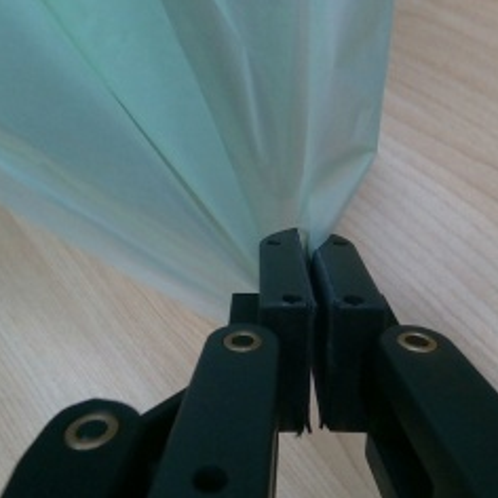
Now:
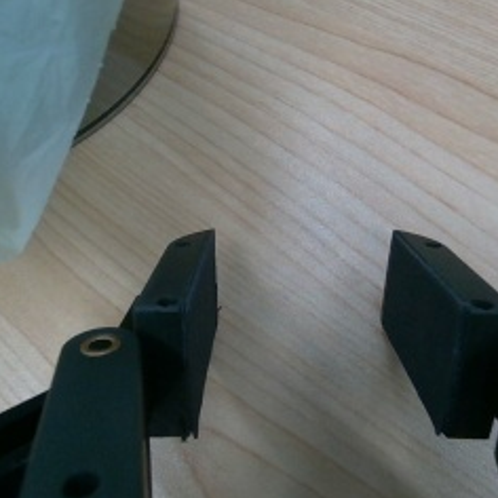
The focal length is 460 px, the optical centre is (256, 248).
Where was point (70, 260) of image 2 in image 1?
hidden
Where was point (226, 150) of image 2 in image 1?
[366, 232]
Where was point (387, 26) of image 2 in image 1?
[490, 142]
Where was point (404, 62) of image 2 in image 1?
out of view
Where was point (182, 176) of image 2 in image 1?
hidden
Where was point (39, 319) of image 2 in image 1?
hidden
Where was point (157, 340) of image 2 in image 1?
on the gripper
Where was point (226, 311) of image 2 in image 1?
hidden
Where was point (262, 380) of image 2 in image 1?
hidden
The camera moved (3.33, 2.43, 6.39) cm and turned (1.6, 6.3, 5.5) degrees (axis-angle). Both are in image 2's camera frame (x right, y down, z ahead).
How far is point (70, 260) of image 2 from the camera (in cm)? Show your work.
Match in image 1: hidden, so can't triangulate
Depth ≈ 12.4 cm
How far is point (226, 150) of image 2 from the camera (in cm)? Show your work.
Match in image 1: (366, 232)
Lens distortion: small
Corrected for the turn = (366, 232) rotated by (-1.6, -6.3, -5.5) degrees = (312, 237)
Shift in y = 237 − 150 = 87 px
Pixels from centre = 237 − 248 = -11 px
Depth = (focal length × move down − pixels from centre × move ahead) / shift = (460 × 2.43 − (-11) × 6.39) / 87 = (1117.8 − (-70.29)) / 87 = 1188.09 / 87 = 13.7 cm
